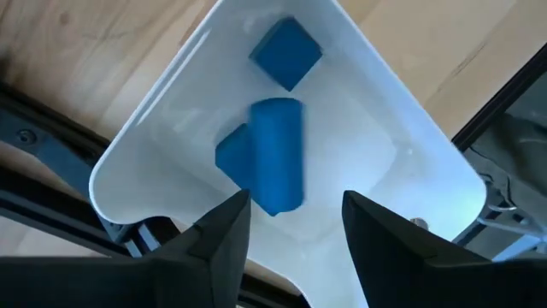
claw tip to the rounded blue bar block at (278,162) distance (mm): 75
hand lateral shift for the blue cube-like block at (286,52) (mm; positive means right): -3
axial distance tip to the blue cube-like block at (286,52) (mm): 84
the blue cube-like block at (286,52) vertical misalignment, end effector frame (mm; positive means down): -57
